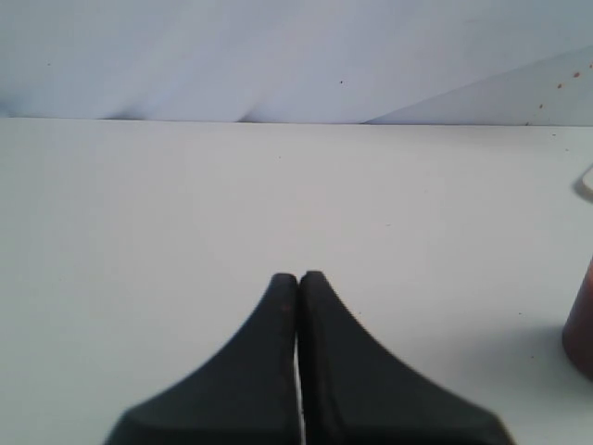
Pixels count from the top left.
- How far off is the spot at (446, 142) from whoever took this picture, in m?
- around 0.633 m
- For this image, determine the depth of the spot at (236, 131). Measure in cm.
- around 67.7 cm
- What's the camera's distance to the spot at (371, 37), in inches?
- around 24.4 in
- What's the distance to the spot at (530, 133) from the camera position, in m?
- around 0.653 m
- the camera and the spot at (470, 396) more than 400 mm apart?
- nope
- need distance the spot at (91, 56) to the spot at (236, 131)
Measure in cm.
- around 22.6 cm
